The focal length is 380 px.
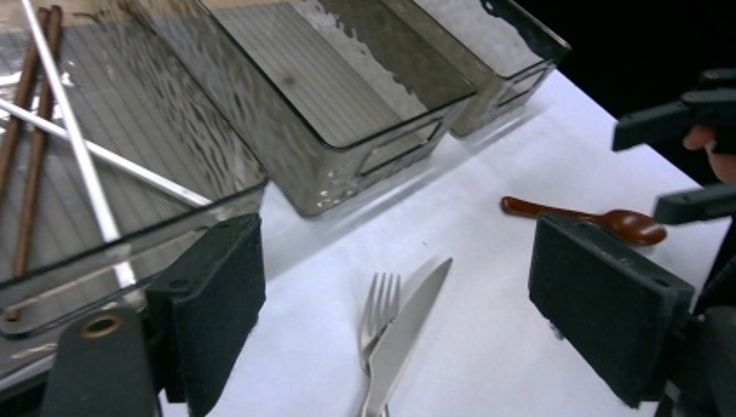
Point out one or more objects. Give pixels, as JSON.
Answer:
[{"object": "brown spoon", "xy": [589, 216]}]

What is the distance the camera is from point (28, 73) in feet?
0.819

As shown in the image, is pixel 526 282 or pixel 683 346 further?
pixel 526 282

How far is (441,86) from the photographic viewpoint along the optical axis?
312 mm

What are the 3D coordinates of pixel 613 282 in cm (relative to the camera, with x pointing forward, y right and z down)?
(7.3, 4.8, 1.4)

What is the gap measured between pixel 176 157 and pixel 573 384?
32.3 centimetres

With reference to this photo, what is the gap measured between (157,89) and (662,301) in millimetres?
295

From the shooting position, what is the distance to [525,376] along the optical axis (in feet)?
0.845

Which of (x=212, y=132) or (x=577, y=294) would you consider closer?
(x=577, y=294)

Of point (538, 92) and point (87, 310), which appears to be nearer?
point (87, 310)

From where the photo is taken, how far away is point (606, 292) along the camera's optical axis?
0.075m

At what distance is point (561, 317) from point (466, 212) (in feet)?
0.790

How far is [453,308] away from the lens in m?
0.269

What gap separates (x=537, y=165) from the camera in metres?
0.397

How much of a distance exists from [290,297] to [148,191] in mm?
113

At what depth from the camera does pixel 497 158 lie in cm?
38.1

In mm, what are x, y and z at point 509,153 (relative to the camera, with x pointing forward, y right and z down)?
(392, 148, -58)

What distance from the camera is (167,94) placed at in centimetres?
24.9
